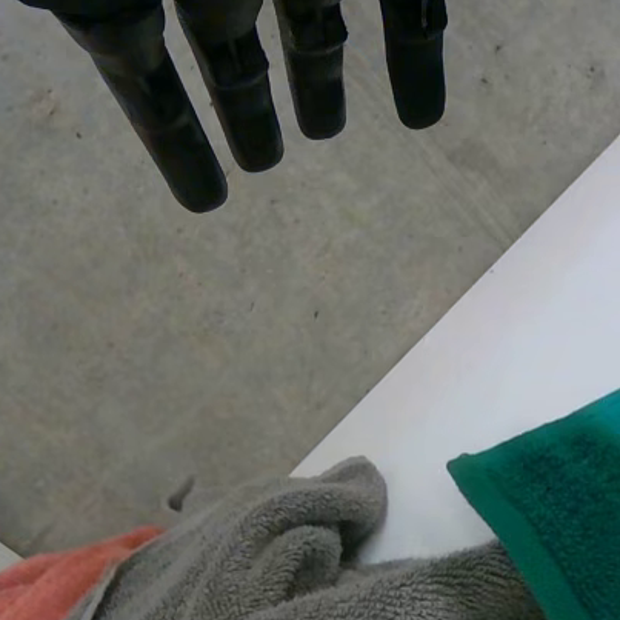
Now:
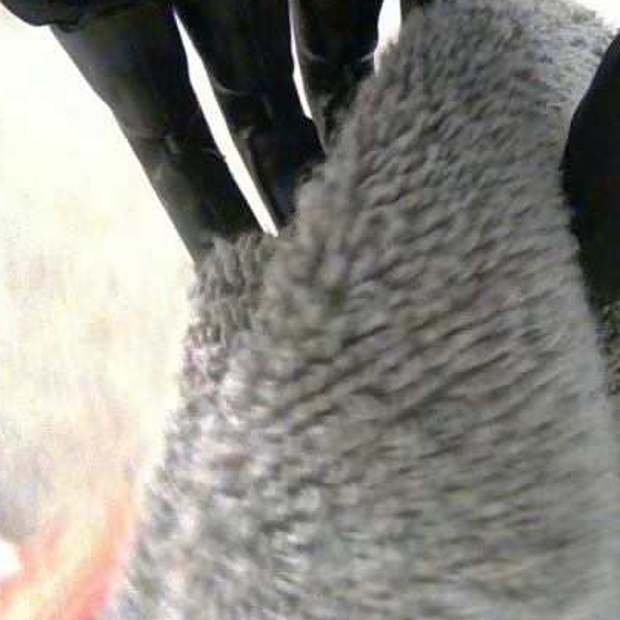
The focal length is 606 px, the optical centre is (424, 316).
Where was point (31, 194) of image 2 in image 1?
[53, 271]
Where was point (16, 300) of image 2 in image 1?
[32, 354]
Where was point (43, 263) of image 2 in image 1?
[57, 326]
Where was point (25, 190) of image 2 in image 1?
[48, 267]
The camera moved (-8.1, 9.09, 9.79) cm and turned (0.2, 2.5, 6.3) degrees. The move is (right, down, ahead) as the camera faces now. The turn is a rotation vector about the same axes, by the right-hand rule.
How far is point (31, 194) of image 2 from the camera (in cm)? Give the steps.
In image 1: (53, 271)
Lens distortion: small
Corrected for the turn = (53, 271) rotated by (-0.2, -2.5, -6.3) degrees = (13, 315)
Disparity in y = 315 − 194 = 121 px
Pixels from centre = 315 − 316 = -1 px
Depth = (focal length × move down − pixels from centre × move ahead) ÷ disparity = (606 × 9.09 − (-1) × 9.79) ÷ 121 = (5508.54 − (-9.79)) ÷ 121 = 5518.33 ÷ 121 = 45.6 cm
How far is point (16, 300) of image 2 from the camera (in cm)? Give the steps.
In image 1: (32, 354)
Lens distortion: small
Corrected for the turn = (32, 354) rotated by (-0.2, -2.5, -6.3) degrees = (0, 403)
Disparity in y = 403 − 300 = 103 px
Pixels from centre = 403 − 316 = 87 px
Depth = (focal length × move down − pixels from centre × move ahead) ÷ disparity = (606 × 9.09 − 87 × 9.79) ÷ 103 = (5508.54 − 851.73) ÷ 103 = 4656.81 ÷ 103 = 45.2 cm
